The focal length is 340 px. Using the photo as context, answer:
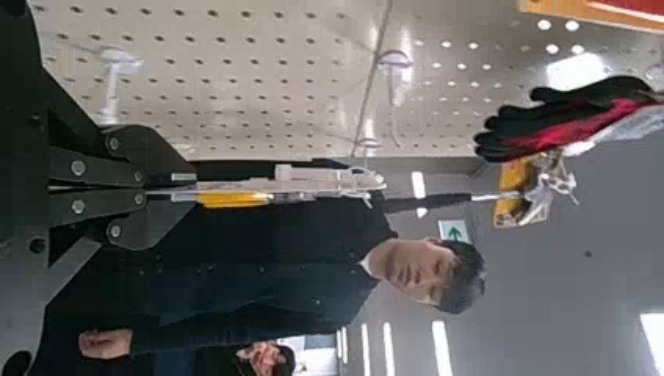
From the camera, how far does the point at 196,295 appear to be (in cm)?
80.4

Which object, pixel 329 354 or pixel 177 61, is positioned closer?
pixel 177 61

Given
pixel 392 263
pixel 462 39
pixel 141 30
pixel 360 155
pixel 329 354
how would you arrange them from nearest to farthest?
pixel 141 30, pixel 462 39, pixel 360 155, pixel 392 263, pixel 329 354

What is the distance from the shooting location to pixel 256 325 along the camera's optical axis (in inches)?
34.50

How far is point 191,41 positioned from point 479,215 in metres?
2.365

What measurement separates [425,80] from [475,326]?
6.656ft

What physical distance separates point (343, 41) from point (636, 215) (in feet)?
5.688

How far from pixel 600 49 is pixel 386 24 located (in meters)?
0.241

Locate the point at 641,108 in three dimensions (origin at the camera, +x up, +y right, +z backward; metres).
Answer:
(0.079, 0.290, -0.319)

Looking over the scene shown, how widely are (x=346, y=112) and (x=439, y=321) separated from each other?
2114 mm

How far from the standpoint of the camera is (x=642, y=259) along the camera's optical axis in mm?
1406

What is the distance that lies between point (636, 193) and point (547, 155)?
1.424 meters

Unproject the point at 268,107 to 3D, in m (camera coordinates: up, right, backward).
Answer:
(0.107, -0.083, -0.428)

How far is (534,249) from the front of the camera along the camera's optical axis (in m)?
1.871

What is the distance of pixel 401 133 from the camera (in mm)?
501

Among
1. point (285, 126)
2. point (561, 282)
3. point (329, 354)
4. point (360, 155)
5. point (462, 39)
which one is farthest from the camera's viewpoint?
point (329, 354)

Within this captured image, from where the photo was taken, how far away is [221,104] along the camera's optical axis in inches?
16.40

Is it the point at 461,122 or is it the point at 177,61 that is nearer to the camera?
the point at 177,61

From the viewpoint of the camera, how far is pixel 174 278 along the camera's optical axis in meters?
0.807

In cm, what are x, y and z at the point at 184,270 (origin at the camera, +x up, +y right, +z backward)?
(-18.6, -35.7, -80.5)

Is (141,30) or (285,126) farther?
(285,126)

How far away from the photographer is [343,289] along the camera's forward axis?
2.687 feet

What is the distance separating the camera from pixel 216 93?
0.398 meters
